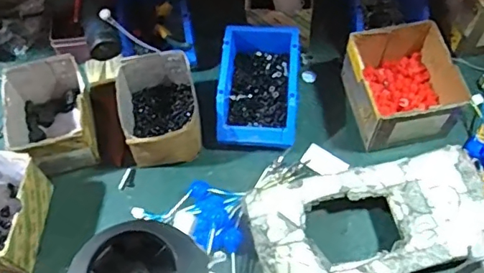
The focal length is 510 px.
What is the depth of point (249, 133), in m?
0.747
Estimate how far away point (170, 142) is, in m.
0.728
